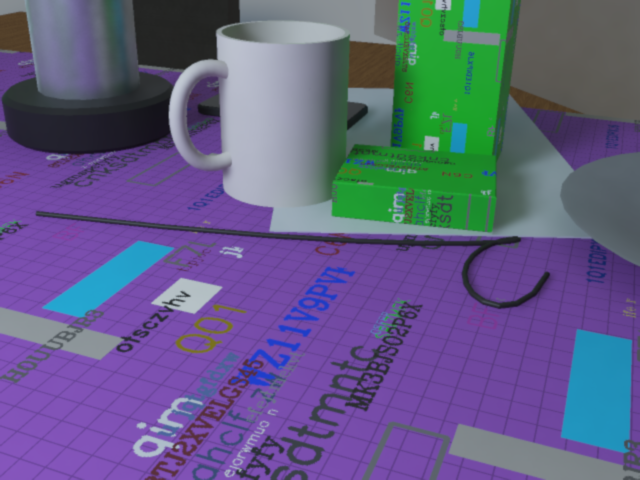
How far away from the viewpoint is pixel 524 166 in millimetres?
539

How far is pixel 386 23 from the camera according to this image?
5195 mm

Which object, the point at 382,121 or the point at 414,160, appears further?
the point at 382,121

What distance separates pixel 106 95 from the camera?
562 millimetres

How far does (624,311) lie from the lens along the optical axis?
357mm

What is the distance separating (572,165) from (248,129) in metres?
0.250

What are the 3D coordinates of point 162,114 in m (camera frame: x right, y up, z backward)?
(-0.123, 0.098, -0.576)

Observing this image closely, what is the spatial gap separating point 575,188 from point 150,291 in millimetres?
263

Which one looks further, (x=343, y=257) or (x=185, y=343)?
(x=343, y=257)

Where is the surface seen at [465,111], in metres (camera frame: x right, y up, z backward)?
(0.098, 0.086, -0.496)

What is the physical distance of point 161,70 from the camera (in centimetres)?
80.2

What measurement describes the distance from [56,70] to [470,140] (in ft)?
1.008

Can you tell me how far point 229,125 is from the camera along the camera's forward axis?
457mm

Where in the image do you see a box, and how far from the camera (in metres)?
[417,187], 0.435 metres

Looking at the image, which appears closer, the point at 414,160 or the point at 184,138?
the point at 184,138

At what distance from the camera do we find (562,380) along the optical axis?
12.04 inches

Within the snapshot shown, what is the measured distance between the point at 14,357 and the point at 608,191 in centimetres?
35.4

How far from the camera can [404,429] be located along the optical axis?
0.277 m
